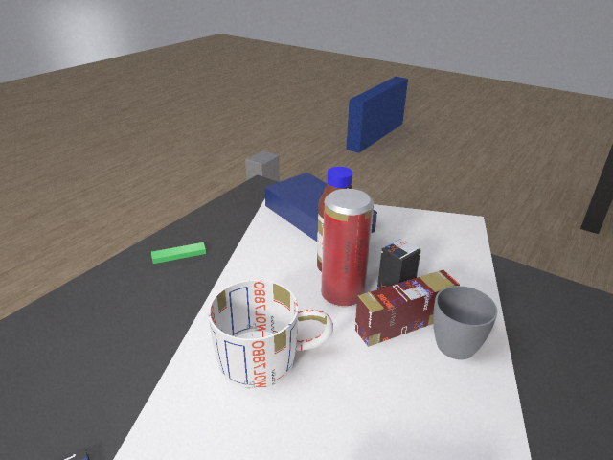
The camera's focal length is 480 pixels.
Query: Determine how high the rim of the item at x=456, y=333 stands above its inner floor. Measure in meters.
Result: 0.052
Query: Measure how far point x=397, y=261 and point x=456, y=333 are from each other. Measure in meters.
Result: 0.103
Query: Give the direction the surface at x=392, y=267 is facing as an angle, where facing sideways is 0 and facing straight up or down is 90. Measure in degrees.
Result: 0
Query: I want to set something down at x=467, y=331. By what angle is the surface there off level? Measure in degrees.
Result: 89
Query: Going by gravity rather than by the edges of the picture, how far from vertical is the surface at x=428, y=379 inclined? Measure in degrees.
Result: 90
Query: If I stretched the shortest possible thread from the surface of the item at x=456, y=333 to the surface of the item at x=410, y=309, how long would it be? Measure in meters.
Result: 0.006
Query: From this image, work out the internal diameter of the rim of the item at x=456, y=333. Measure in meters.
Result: 0.057
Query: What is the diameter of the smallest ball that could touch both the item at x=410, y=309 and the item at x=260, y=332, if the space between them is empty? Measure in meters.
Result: 0.040
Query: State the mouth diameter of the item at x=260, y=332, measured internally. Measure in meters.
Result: 0.082
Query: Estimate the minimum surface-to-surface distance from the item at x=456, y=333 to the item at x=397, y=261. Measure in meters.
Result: 0.050
